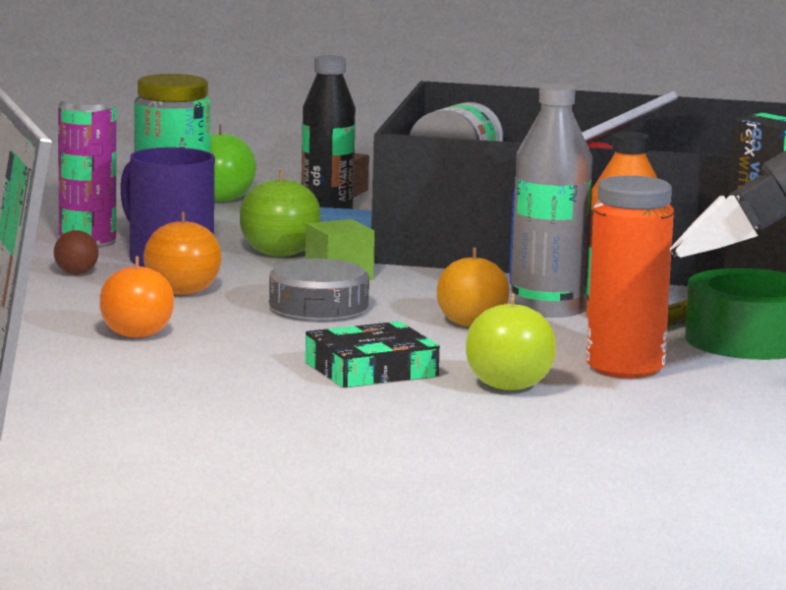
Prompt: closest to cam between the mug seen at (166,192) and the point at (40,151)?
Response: The point at (40,151).

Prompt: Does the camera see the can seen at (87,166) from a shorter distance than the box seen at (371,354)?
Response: No.

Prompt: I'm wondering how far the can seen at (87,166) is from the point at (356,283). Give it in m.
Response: About 0.33 metres.

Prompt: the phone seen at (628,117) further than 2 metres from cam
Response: Yes.

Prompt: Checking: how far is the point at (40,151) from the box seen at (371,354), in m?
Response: About 0.35 metres.

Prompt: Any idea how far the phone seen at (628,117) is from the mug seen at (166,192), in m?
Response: About 0.44 metres.

